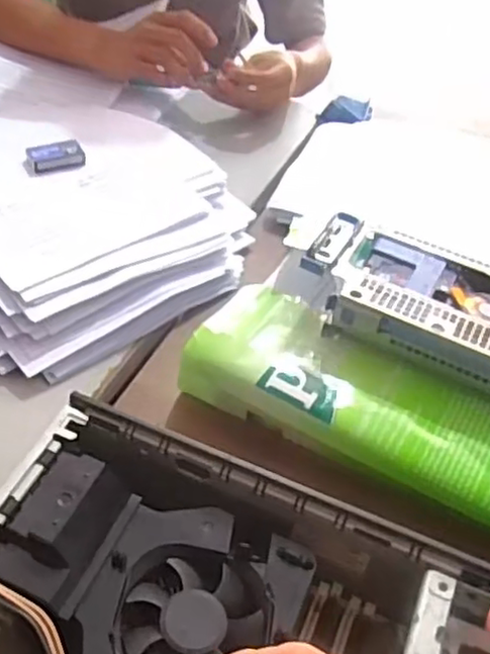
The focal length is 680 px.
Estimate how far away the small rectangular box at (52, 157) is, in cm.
66.6
